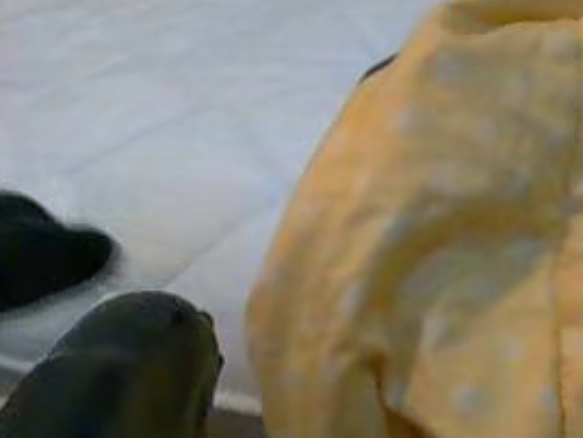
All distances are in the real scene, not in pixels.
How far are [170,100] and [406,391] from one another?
0.314 meters

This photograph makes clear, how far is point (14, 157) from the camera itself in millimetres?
573

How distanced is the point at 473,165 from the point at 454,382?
80 mm

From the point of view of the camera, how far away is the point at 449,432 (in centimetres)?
28.9

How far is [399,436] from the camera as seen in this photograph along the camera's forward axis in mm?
302

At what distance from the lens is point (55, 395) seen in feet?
0.254

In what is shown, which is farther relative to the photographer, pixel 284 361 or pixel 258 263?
pixel 258 263

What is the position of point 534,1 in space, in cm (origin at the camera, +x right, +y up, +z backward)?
(9.9, 8.9, -35.4)

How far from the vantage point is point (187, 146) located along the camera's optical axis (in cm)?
50.5

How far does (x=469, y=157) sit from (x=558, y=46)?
0.209ft

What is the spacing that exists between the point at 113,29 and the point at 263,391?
439 millimetres

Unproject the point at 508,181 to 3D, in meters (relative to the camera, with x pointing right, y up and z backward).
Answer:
(0.080, 0.014, -0.320)

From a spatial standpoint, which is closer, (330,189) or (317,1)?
(330,189)

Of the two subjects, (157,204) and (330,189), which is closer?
(330,189)

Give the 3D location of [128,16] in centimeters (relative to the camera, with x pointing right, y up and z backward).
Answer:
(-12.2, 15.5, -71.8)

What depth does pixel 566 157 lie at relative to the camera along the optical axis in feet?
1.071

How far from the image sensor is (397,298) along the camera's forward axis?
306mm

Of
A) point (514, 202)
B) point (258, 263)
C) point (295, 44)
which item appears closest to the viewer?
point (514, 202)

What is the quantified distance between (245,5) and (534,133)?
1.227 ft

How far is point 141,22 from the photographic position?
69.4 cm

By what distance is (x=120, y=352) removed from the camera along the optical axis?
3.34 inches

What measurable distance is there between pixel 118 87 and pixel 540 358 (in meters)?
0.394

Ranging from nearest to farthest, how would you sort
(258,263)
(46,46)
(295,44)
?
1. (258,263)
2. (295,44)
3. (46,46)
